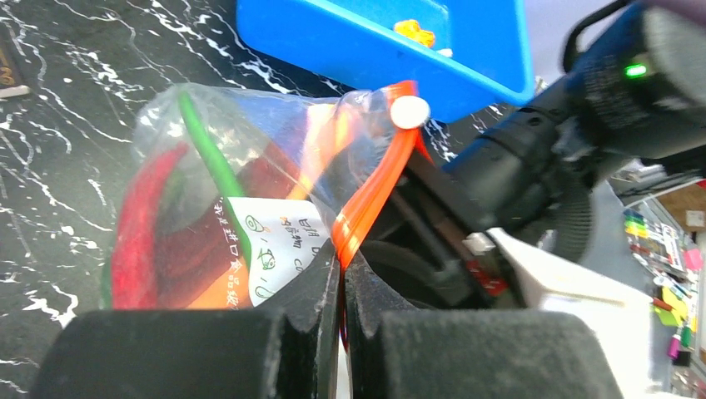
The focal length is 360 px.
Is pixel (618, 70) located more distant from the camera compared to pixel (383, 358)?
yes
Is pixel (639, 229) located more distant from the camera compared to pixel (597, 172)?
yes
Is pixel (685, 351) located more distant from the camera compared to pixel (644, 326)?
yes
Looking at this photo, what's the depth of pixel (614, 242), in inches?
Pixel (614, 242) appears at a camera distance of 26.2in.
In three-dimensional space, how far apart are pixel (644, 326) and pixel (597, 172), in inches?
Measured in 3D, the distance from pixel (644, 326) to pixel (597, 172) is 3.3in.
